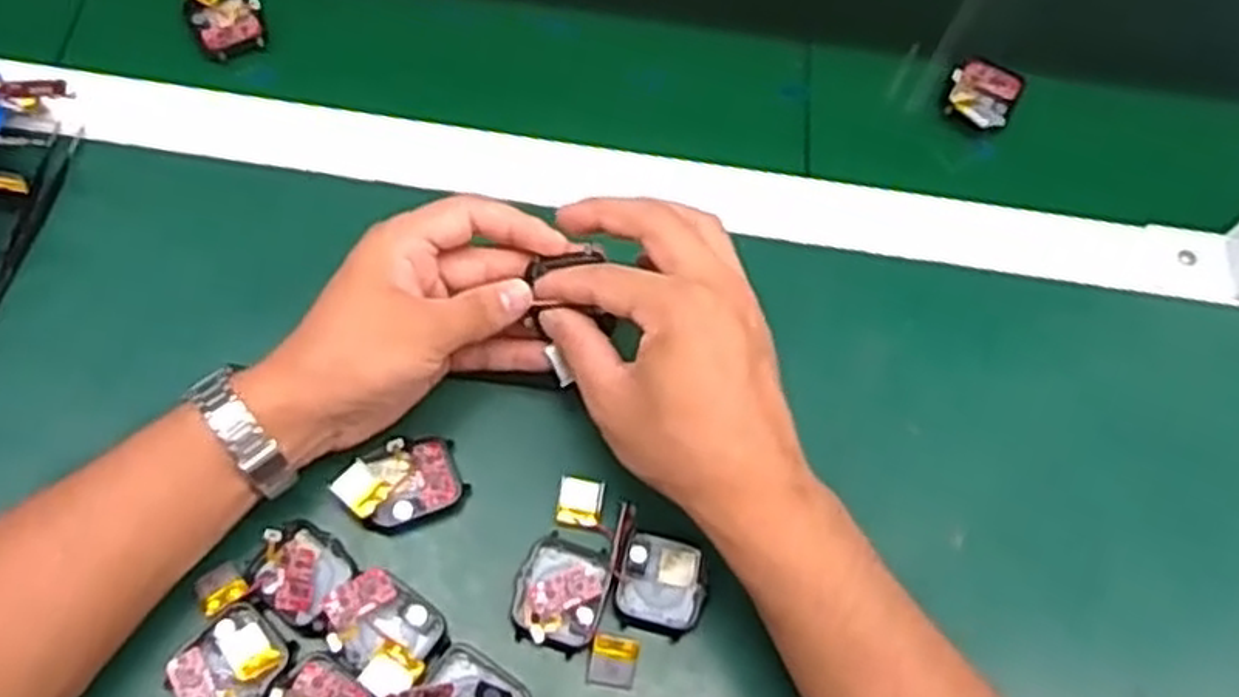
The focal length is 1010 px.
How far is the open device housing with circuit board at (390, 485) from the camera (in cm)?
45.3
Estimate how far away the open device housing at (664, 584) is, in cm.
44.4
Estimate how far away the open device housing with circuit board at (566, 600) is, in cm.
43.8
